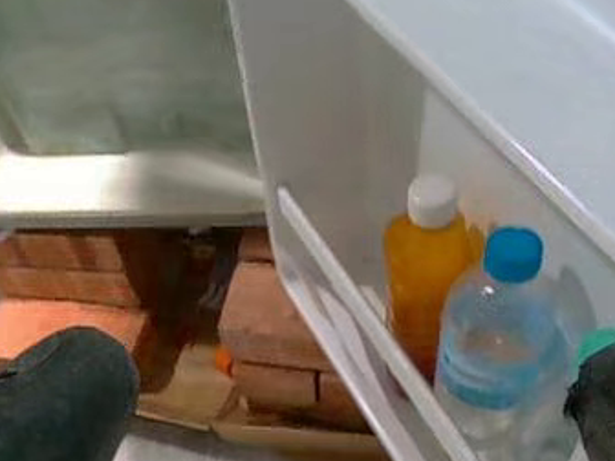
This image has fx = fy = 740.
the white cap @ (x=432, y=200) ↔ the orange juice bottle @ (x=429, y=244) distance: 3 centimeters.
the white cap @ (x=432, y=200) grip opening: 3 centimeters.
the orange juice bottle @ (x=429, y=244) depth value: 44 centimeters.
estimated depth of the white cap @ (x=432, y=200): 42 centimeters.
